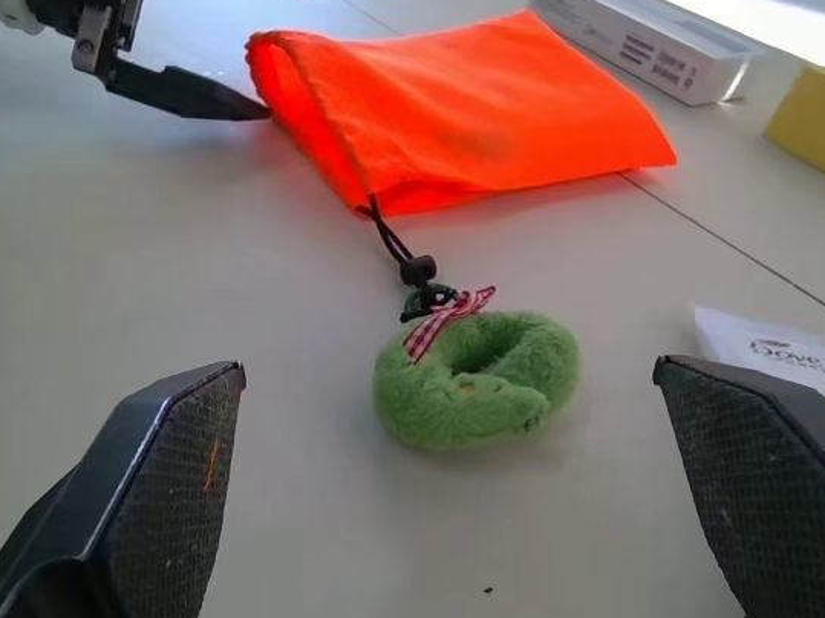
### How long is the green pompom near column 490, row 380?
6.4 centimeters

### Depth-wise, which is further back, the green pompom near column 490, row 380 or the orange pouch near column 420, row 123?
the orange pouch

